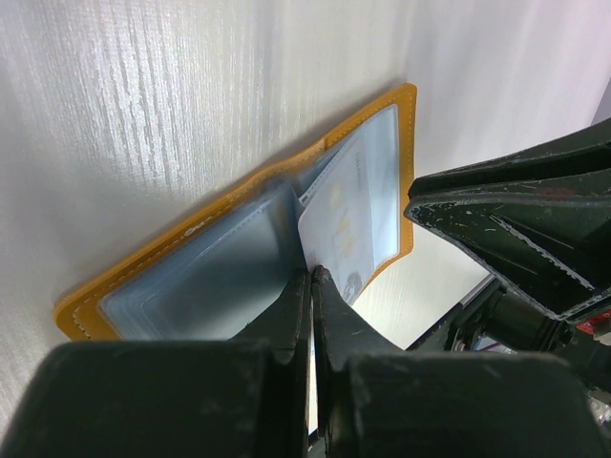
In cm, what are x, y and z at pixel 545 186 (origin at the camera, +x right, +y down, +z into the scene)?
(8.9, -1.6, 13.9)

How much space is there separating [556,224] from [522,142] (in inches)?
8.58

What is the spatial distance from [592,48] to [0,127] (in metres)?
0.480

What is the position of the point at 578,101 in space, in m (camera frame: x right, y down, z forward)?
(0.300, -0.143, 0.413)

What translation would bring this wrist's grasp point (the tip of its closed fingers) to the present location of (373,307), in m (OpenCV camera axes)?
(0.040, 0.031, 0.089)

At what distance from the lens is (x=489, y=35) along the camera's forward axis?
0.675 feet

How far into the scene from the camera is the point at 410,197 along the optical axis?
7.28 inches

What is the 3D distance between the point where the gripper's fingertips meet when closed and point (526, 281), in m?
0.096

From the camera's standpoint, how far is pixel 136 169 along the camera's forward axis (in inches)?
3.85

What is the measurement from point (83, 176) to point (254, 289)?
0.219 feet

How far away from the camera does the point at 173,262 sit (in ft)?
0.363

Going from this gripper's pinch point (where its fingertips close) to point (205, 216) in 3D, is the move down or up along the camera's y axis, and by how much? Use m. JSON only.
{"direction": "up", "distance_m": 0.023}

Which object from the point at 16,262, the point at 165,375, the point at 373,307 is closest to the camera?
the point at 165,375

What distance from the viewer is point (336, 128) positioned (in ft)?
0.478

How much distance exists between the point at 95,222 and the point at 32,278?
0.019 meters

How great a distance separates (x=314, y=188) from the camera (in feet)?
0.444

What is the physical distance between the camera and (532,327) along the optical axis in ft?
1.352

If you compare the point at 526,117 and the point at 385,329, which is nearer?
the point at 385,329

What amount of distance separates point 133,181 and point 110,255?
0.022 m

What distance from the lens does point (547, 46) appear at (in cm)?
27.7

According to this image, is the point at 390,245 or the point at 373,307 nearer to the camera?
the point at 390,245

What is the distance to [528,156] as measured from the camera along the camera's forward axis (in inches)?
6.05

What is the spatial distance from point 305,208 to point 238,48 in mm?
55

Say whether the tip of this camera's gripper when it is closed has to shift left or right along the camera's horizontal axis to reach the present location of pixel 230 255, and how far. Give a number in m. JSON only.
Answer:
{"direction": "left", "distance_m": 0.027}

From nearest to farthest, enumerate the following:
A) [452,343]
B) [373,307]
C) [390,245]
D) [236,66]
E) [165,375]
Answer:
[165,375] → [236,66] → [390,245] → [373,307] → [452,343]

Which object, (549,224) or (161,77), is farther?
(549,224)

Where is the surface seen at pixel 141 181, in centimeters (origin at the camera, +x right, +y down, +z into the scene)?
(-4.5, -1.3, 10.0)
